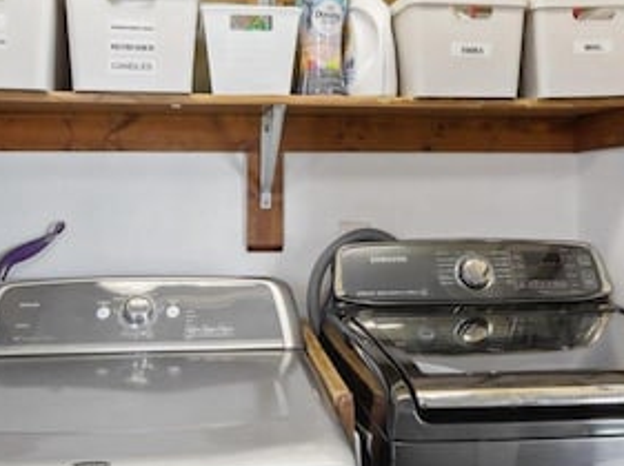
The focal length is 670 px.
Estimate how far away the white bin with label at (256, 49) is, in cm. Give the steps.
Opposite edges: (201, 32), (298, 32)
Real size ≈ 20.6 cm
Size in pixels = 298 - 201 = 97 px
Distance from the camera = focal length * real size / size in pixels = 670 * 20.6 / 97 = 142.3 cm
